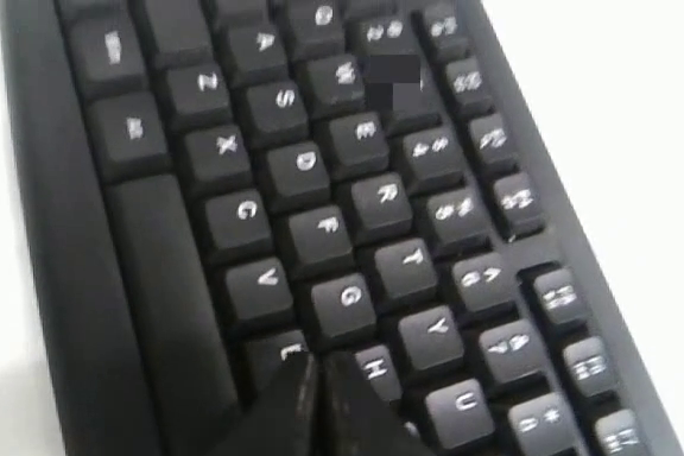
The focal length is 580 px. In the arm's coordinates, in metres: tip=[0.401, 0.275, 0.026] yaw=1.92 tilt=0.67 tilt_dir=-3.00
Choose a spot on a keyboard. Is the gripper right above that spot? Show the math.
Keyboard: pixel (304, 160)
Going straight down, the gripper lands at: (305, 426)
Gap right in the image: about -0.002 m
Gap up in the image: about 0.068 m
Image right, in the arm's axes = (cos(yaw), sin(yaw)) = (cos(1.92), sin(1.92)) = (-0.342, 0.940)
Image up, in the arm's axes = (-sin(yaw), cos(yaw)) = (-0.940, -0.342)
Move = gap right * image right + gap up * image up = -0.002 * (-0.342, 0.940) + 0.068 * (-0.940, -0.342) = (-0.063, -0.025) m
Target = tip + move = (0.401, 0.275) + (-0.063, -0.025) = (0.338, 0.250) m
Distance to move = sqrt((-0.063)^2 + (-0.025)^2) = 0.068 m
Lined up (within 0.02 m)? 0.068 >= 0.02, so no
